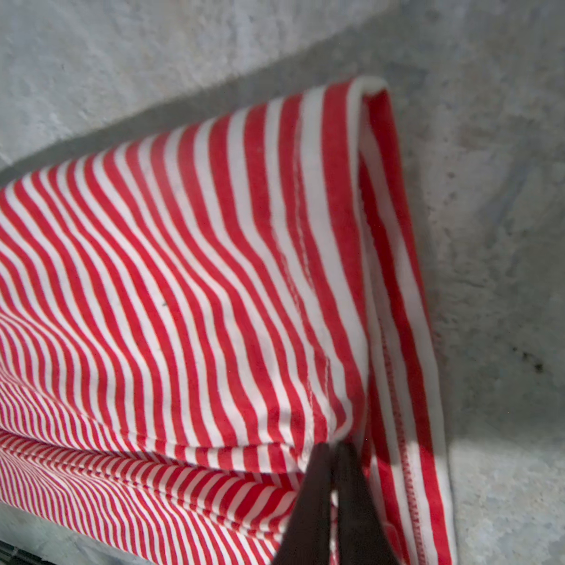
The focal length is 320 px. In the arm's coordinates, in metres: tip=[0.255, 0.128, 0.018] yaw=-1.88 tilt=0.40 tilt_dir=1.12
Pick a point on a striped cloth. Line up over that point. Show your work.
Striped cloth: at (160, 318)
Spot straight below the gripper: (340, 423)
Error right in the picture ≈ -0.059 m
Error up in the picture ≈ 0.030 m
Picture right, in the arm's axes = (cos(yaw), sin(yaw)) = (cos(-1.88), sin(-1.88)) = (-0.304, -0.953)
Picture up, in the arm's axes = (-sin(yaw), cos(yaw)) = (0.953, -0.304)
Move = error right * picture right + error up * picture up = -0.059 * (-0.304, -0.953) + 0.030 * (0.953, -0.304) = (0.047, 0.047) m
Target = tip + move = (0.255, 0.128) + (0.047, 0.047) = (0.302, 0.175) m
Length of the move = sqrt(0.047^2 + 0.047^2) = 0.066 m
Lined up before moving (within 0.02 m)? 0.066 >= 0.02, so no
